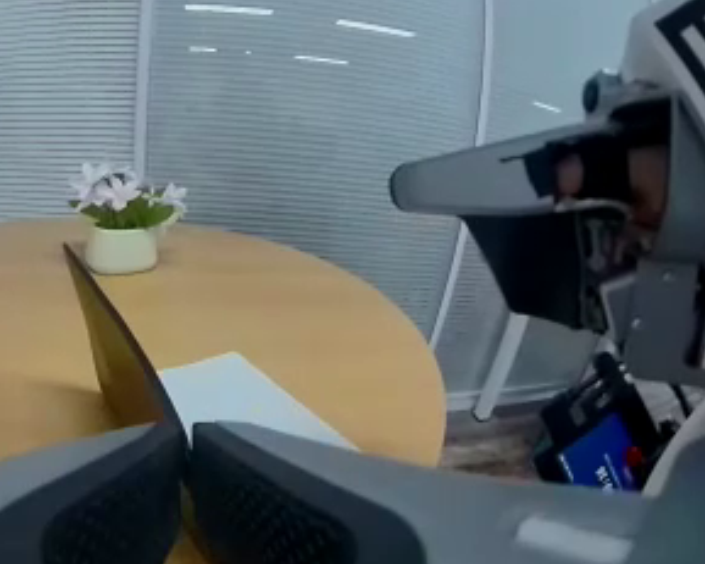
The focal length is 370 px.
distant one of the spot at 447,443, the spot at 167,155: spot at 447,443
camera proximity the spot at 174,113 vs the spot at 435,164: spot at 435,164
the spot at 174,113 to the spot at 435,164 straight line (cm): 98.2
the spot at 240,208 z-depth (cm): 107.1
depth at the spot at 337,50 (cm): 101.7
